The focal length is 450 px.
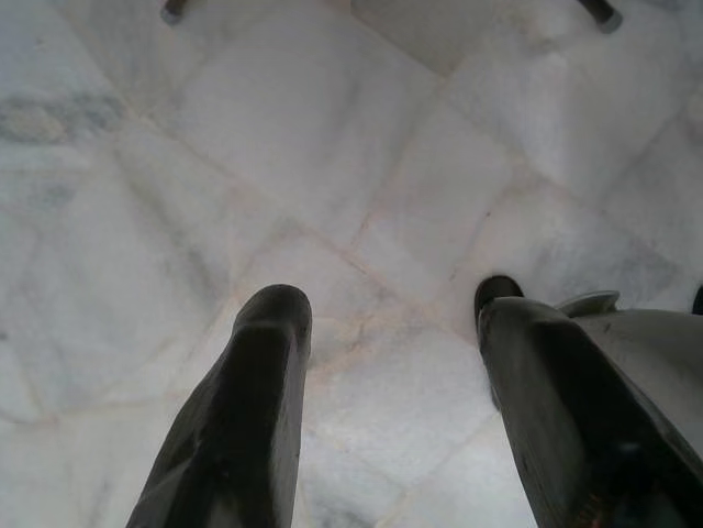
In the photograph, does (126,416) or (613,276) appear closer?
(613,276)

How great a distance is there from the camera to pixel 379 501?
2.173ft

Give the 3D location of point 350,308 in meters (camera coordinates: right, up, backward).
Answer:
(-0.007, -0.069, -0.664)

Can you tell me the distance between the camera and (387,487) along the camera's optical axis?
26.01 inches

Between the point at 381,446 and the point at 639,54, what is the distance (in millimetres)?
663

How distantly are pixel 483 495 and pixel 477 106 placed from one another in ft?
1.839

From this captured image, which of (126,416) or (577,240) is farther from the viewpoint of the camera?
(126,416)

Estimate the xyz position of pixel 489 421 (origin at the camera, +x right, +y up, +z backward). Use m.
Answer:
(0.191, -0.229, -0.639)

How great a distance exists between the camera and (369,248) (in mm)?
660

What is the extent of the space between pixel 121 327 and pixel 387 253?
44.0 cm

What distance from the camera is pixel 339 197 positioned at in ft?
2.183

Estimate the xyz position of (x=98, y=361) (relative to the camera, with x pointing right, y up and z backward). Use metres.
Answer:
(-0.415, -0.160, -0.717)

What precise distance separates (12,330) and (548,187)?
874 mm

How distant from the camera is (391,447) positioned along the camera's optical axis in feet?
2.162

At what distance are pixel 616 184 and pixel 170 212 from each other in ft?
2.156

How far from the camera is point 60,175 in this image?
28.45 inches

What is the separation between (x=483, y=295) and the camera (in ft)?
2.073

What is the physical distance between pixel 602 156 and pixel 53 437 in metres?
0.952

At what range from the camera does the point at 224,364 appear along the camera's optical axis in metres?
0.069

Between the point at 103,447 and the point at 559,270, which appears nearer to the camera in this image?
the point at 559,270

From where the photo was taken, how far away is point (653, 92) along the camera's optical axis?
0.612 metres
